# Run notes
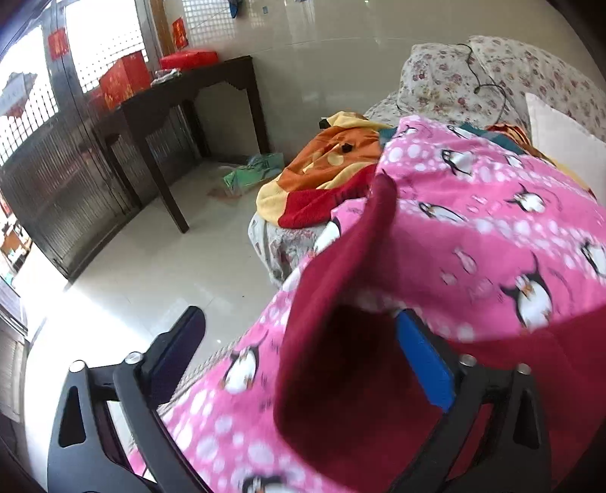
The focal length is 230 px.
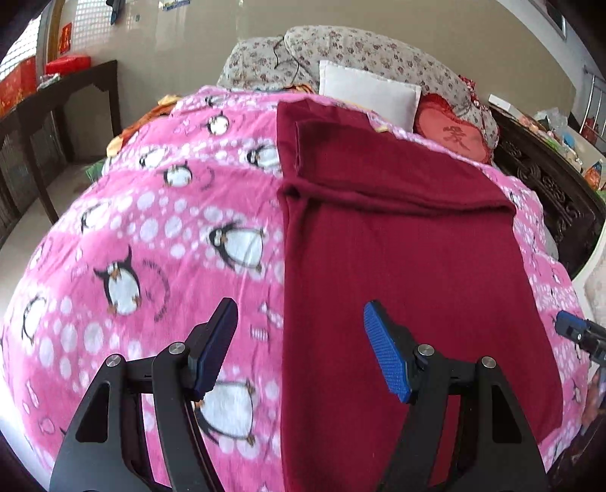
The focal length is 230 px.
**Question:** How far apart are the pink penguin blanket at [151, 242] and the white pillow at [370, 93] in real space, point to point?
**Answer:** 83.0 cm

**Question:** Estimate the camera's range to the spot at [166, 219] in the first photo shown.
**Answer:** 139.8 cm

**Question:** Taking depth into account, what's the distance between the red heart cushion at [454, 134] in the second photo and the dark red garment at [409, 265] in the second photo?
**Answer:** 85.5 cm

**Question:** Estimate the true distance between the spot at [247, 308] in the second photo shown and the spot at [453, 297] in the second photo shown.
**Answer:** 19.4 cm

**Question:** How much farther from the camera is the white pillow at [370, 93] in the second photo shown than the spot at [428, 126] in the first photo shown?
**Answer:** 37.9 cm

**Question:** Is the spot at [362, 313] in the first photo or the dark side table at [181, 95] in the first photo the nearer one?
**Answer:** The spot at [362, 313] in the first photo

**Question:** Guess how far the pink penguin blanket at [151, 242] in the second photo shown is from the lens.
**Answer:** 17.5 cm

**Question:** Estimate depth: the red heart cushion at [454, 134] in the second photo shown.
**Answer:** 70.5 cm

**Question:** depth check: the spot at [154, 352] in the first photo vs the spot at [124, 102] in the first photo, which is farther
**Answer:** The spot at [124, 102] in the first photo

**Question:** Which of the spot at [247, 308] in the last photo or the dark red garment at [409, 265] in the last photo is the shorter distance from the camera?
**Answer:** The spot at [247, 308] in the last photo

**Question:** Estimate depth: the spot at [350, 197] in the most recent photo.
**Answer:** 24.3 cm

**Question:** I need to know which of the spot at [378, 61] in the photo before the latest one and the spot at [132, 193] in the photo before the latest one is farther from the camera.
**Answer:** The spot at [132, 193] in the photo before the latest one

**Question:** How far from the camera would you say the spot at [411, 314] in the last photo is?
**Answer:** 17.8 cm

